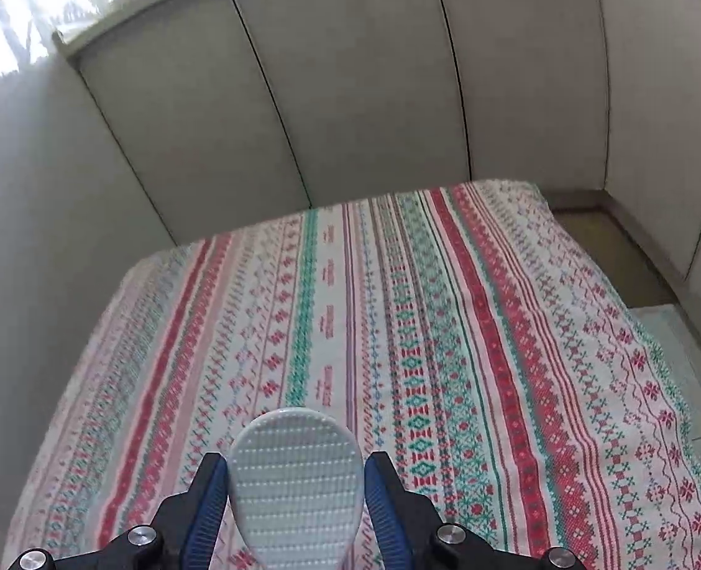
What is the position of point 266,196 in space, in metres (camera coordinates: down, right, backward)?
(-0.228, -0.203, -0.938)

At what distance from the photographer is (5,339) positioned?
0.42 meters

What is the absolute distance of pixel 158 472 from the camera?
0.837ft

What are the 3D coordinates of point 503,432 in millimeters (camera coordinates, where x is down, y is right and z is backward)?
(95, 108, -234)

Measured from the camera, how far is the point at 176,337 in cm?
37.8

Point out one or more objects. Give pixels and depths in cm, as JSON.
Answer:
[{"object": "tablecloth", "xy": [483, 363], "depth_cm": 28.0}, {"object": "white dotted rice paddle", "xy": [296, 506], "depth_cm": 10.3}]

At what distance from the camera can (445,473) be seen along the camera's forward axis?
0.722 ft

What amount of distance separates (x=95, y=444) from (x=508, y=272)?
0.43 m

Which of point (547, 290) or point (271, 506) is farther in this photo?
point (547, 290)

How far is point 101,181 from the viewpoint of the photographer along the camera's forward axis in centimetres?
73.1

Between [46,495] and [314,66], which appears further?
[314,66]

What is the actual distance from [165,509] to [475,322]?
28.6cm

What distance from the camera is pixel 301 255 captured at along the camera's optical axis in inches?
17.23

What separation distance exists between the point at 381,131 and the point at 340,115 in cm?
9.9

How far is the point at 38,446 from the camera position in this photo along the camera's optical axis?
16.86 inches

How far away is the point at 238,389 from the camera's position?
1.012 ft

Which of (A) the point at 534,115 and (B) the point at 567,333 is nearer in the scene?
(B) the point at 567,333

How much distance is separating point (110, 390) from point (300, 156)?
0.69 m
